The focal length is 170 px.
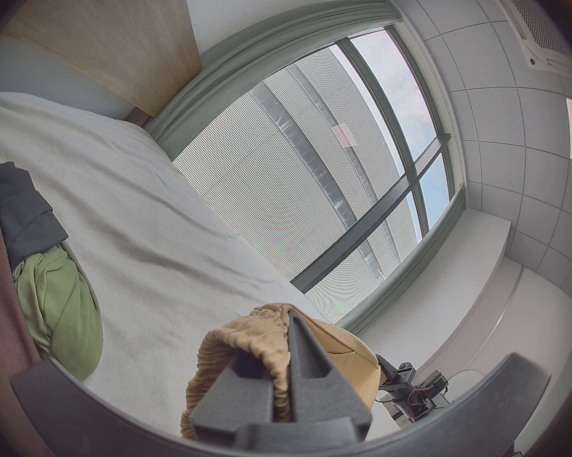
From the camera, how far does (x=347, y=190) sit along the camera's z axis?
136.9 cm

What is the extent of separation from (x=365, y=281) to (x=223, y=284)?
1.64m

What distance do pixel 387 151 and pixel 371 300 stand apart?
151.8cm

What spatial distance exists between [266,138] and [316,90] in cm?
55.5

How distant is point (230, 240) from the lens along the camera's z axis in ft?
2.58

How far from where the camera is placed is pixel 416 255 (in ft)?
5.39

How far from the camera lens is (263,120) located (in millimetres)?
991

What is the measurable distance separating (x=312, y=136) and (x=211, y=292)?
1184 mm

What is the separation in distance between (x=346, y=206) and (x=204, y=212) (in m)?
1.14

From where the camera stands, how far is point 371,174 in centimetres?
140.3

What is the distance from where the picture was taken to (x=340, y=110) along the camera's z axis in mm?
1127

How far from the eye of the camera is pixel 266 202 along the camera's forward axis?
46.43 inches

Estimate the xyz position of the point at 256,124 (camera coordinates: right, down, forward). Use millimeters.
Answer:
(-188, -686, 987)

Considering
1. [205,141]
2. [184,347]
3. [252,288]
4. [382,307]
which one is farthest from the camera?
[382,307]

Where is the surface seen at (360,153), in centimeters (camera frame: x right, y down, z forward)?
(64.0, -63.6, 129.9)

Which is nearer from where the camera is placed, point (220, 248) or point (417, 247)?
point (220, 248)

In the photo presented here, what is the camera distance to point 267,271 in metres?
0.95

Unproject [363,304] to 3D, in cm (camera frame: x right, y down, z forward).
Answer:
(83.0, 81.3, 162.9)

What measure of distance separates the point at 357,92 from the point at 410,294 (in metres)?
2.25

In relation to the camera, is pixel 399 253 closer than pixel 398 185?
No

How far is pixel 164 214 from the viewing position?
0.41m

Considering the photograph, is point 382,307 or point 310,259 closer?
point 310,259

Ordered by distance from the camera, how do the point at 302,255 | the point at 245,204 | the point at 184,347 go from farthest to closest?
1. the point at 302,255
2. the point at 245,204
3. the point at 184,347
